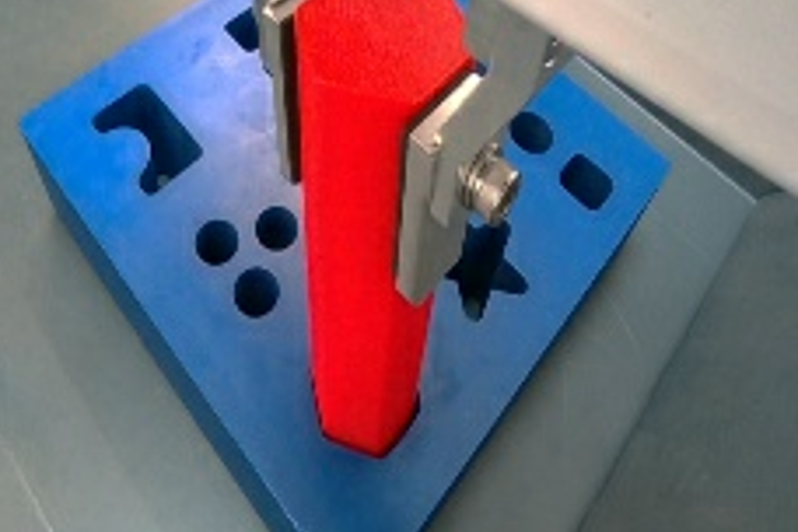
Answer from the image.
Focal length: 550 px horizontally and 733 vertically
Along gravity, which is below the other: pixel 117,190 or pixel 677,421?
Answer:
pixel 677,421
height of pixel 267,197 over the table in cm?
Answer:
5.0
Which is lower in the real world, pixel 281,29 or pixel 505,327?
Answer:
pixel 505,327
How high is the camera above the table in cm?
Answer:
23.9
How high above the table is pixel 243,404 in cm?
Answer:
5.0
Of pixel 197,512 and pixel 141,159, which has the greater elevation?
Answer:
pixel 141,159
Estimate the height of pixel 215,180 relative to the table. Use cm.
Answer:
5.1
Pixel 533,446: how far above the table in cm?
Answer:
0.0
